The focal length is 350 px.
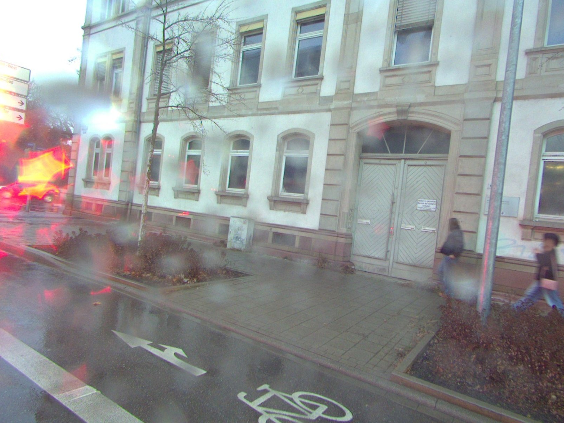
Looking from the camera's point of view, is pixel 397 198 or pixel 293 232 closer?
pixel 397 198

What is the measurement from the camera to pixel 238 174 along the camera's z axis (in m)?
12.4

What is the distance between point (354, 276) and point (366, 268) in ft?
3.55

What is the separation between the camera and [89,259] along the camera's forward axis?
7588 mm

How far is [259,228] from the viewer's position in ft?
37.7

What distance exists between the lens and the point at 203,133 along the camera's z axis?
13395 mm

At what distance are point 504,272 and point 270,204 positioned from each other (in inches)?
266

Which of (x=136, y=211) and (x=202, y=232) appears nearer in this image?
(x=202, y=232)

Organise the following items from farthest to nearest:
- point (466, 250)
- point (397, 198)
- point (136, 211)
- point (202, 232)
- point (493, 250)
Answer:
point (136, 211), point (202, 232), point (397, 198), point (493, 250), point (466, 250)

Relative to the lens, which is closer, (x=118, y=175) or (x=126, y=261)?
(x=126, y=261)

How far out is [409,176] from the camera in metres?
9.26

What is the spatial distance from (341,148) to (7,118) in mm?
13389

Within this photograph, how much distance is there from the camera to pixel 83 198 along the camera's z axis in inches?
701

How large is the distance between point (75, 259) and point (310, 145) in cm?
669

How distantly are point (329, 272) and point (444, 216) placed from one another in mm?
3214

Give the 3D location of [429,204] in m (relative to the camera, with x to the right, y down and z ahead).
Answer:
(3.86, -0.17, 8.88)

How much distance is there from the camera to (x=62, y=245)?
27.0 feet

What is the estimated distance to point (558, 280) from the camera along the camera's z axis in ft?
18.8

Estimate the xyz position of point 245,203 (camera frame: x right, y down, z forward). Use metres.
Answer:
(-1.22, -0.25, 11.98)

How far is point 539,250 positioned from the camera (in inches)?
238

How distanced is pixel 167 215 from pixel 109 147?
5622mm

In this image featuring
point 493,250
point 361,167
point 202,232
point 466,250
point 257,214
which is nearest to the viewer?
point 466,250

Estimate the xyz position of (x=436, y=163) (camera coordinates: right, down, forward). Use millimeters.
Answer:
(4044, -1220, 8860)
